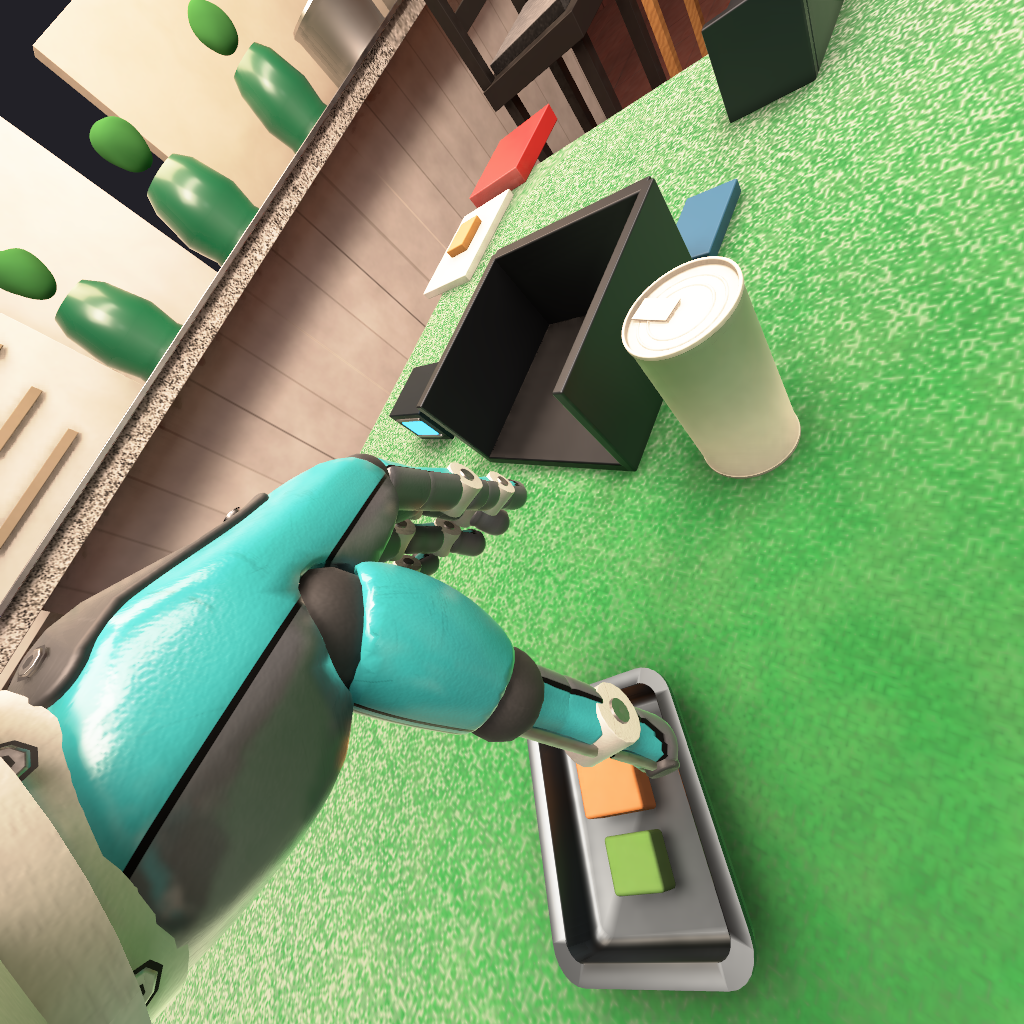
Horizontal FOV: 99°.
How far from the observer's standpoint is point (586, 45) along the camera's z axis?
1.176 m

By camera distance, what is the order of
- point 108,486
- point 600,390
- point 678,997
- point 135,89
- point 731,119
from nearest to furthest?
point 678,997 < point 600,390 < point 731,119 < point 108,486 < point 135,89

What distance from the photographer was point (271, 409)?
1.597m

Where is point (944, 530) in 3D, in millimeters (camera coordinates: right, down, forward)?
(217, 9, 219)

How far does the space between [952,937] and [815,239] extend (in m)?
0.420

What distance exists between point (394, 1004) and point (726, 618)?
0.347m

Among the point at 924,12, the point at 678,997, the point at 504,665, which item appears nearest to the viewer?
the point at 504,665

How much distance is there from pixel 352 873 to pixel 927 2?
2.902ft

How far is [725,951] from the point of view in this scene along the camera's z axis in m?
0.196

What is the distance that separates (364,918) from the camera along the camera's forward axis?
34.6cm

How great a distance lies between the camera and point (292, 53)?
1.939m

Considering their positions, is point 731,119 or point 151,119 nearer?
point 731,119

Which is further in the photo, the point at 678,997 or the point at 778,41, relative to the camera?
the point at 778,41

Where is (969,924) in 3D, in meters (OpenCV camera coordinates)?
(0.174, 0.157, 0.167)

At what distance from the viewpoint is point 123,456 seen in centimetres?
117.3

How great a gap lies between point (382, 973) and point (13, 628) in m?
1.366

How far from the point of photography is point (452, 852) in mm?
321

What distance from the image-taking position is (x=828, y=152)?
14.59 inches

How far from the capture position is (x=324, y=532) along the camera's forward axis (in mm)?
63

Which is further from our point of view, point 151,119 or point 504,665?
point 151,119

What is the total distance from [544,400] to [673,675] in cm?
29.6

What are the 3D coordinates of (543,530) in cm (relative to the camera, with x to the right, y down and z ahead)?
(2.9, 1.7, 39.9)

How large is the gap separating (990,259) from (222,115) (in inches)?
102.44
